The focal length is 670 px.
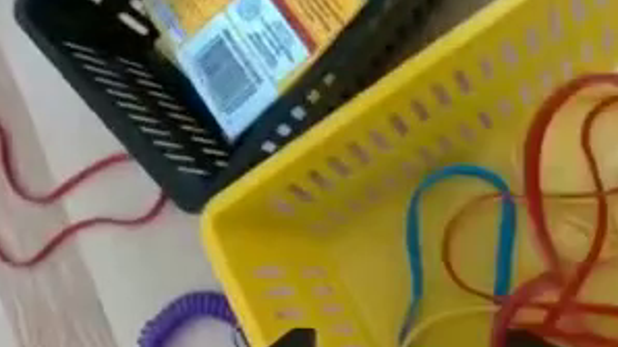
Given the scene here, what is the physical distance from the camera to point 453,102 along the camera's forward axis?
193 millimetres

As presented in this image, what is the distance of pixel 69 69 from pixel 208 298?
91 mm

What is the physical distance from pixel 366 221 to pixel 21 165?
16.7 centimetres

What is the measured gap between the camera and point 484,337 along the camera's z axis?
0.669ft

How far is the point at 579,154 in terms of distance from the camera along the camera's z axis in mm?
204

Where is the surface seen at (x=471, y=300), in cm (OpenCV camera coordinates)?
(5.1, 4.0, 20.8)

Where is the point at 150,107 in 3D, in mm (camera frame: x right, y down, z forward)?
(-55, -23, 244)

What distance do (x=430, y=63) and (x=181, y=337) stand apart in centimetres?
14.2

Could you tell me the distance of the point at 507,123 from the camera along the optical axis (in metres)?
0.21

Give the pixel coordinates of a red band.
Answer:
(600, 221)

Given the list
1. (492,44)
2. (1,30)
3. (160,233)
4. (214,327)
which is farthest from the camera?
(1,30)

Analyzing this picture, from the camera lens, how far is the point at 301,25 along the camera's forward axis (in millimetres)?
232

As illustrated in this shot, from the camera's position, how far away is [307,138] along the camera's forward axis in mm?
184

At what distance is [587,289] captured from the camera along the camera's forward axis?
0.636ft

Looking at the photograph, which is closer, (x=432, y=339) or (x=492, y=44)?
(x=492, y=44)

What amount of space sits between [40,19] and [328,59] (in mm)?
108

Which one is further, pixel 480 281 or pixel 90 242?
pixel 90 242

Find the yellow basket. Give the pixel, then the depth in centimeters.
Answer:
(366, 248), 22.6 centimeters

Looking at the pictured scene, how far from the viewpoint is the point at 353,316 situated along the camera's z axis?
8.60 inches
